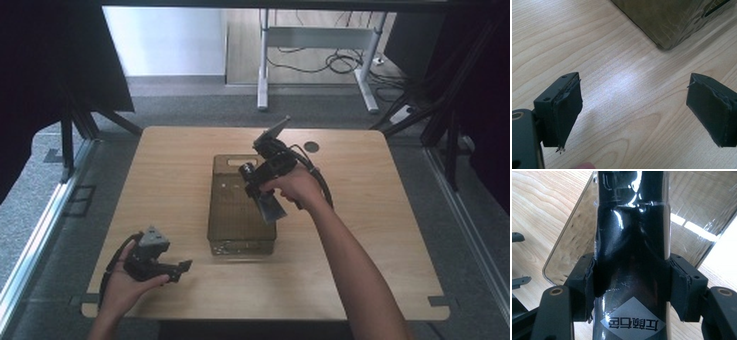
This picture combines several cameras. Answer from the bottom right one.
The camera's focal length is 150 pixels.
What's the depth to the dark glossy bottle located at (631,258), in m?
0.076 metres
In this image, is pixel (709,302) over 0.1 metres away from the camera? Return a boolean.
False
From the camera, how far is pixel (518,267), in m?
0.315 metres
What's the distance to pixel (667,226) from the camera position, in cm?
7.9 centimetres
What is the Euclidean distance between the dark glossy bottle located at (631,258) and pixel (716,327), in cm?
4.5 centimetres
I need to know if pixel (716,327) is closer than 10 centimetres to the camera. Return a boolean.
True
